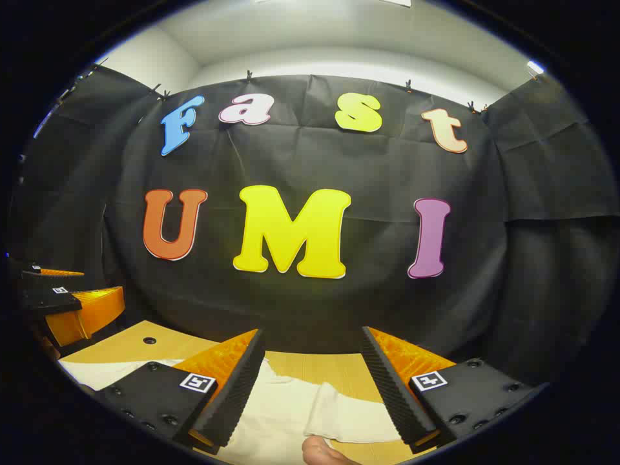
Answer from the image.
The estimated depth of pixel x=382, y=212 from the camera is 67.4 centimeters.
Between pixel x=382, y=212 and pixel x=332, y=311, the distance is 41.9 centimeters.
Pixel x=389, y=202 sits 67.8 centimeters from the camera.
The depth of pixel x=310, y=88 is 74.6 centimeters.
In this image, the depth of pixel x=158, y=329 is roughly 60.0 centimeters.
